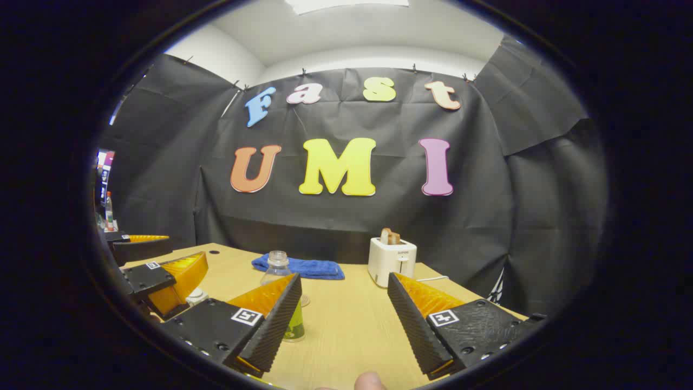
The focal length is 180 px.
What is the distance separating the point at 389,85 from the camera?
0.866 m

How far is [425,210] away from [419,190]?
100 mm

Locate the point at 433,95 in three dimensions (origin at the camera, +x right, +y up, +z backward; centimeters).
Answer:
(50.8, 70.4, -77.0)

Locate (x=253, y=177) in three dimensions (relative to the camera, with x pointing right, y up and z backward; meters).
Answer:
(-0.534, 0.140, -0.864)

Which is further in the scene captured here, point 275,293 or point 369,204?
point 369,204

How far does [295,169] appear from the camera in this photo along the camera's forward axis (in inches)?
32.75

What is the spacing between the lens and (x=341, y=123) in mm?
847

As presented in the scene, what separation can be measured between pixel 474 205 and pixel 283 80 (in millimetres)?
1652

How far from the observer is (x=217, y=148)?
3.141ft

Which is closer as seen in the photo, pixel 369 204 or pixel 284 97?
pixel 369 204

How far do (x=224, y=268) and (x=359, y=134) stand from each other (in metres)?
0.913

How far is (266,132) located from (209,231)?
0.807m

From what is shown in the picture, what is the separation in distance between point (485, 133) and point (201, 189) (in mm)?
1771

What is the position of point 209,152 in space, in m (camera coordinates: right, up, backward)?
(-1.035, 0.397, -0.943)

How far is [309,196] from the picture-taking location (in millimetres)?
788

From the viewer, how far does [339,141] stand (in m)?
0.824

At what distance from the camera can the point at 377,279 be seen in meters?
0.510

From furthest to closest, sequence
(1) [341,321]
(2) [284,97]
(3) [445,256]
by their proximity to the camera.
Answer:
1. (2) [284,97]
2. (3) [445,256]
3. (1) [341,321]

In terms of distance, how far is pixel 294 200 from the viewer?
0.795 m

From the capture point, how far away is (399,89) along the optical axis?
845 mm

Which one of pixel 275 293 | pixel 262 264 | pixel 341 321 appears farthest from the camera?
pixel 262 264

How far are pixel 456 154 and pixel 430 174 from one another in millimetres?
194

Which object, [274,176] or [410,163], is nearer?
[410,163]
